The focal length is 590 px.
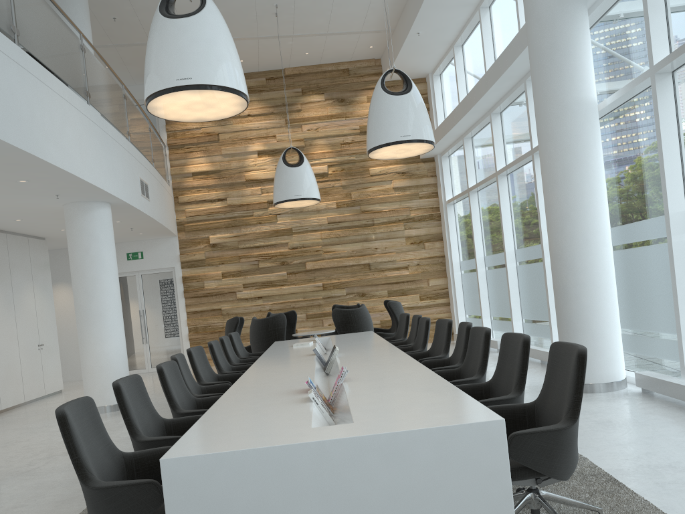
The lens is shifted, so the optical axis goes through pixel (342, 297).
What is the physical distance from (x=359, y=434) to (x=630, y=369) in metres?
5.57

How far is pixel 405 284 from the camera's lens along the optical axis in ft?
45.4

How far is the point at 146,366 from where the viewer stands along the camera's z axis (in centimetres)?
1394

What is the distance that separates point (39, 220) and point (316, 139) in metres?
6.42

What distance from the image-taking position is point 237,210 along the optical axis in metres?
13.8

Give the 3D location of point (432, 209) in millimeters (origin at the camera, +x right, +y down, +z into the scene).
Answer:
(2098, -2058, 13832)

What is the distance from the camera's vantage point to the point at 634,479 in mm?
3734

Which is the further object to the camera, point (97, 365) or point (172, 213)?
point (172, 213)

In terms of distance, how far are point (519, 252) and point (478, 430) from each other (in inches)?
320

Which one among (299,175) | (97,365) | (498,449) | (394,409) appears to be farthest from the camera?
(299,175)

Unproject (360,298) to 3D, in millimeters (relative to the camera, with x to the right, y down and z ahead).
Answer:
(429, 1, 13845)

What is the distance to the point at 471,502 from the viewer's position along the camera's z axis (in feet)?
8.48

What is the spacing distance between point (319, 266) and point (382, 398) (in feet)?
34.5

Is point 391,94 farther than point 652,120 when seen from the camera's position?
Yes

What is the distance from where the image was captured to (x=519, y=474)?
113 inches

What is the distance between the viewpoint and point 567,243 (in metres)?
6.46

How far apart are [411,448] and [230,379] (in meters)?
4.11

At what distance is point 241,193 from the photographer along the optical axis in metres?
13.8

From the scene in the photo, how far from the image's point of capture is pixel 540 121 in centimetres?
663

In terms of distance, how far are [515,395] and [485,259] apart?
28.3 ft

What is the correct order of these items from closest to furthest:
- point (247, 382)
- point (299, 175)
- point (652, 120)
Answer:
point (247, 382) → point (652, 120) → point (299, 175)

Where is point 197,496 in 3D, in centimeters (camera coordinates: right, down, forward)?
(-62, 85, 254)

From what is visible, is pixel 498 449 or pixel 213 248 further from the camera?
pixel 213 248
